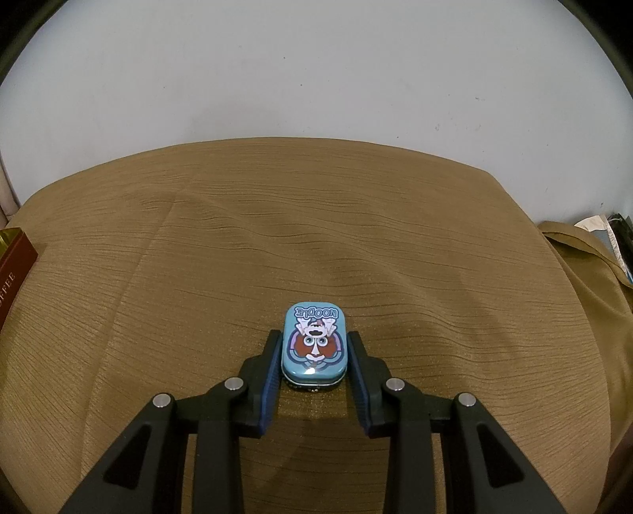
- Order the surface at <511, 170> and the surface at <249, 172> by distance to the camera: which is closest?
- the surface at <249, 172>
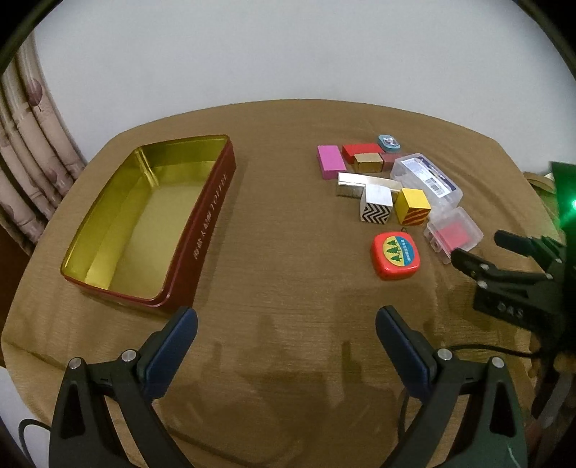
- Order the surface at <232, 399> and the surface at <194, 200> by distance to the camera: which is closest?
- the surface at <232, 399>
